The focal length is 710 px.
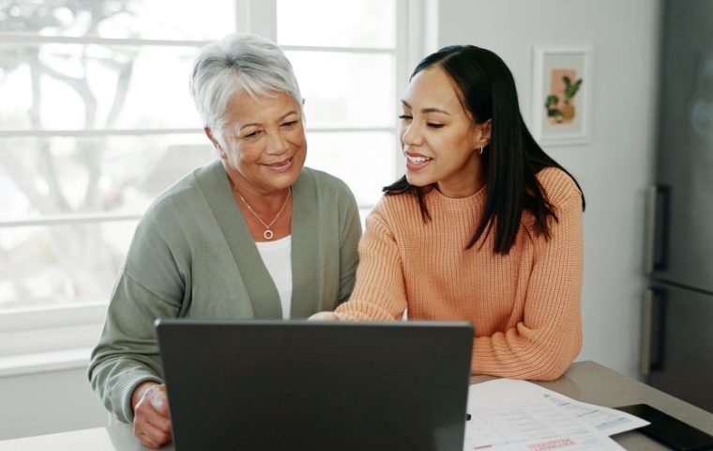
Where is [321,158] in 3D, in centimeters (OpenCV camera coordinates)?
(-13, -25, 261)

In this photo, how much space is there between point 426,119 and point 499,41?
1286mm

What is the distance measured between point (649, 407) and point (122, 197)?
70.6 inches

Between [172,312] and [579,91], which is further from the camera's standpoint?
[579,91]

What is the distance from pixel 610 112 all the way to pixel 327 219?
1.70m

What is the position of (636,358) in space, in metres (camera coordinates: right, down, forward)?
(1.20, 0.57, 3.02)

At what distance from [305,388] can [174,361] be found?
0.15 metres

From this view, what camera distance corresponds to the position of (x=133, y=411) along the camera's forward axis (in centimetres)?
118

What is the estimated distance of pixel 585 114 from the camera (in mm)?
2771

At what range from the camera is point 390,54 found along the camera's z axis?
2652 millimetres

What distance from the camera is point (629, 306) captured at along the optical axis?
297 cm

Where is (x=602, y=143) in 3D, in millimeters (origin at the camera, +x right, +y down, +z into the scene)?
(994, -331, 2850)

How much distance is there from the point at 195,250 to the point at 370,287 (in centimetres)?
37

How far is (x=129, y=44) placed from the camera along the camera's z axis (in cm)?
229

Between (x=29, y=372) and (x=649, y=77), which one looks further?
(x=649, y=77)

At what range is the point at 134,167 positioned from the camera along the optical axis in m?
2.37

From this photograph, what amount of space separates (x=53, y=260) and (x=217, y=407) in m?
1.73

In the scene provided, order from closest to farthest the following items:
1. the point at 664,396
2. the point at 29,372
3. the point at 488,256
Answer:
the point at 664,396, the point at 488,256, the point at 29,372

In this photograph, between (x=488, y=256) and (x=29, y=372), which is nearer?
(x=488, y=256)

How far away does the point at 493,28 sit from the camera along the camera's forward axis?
8.52ft

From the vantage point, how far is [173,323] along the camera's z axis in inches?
30.5

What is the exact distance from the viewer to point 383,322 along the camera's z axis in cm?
77

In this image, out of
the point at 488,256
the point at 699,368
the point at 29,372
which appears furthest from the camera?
the point at 699,368
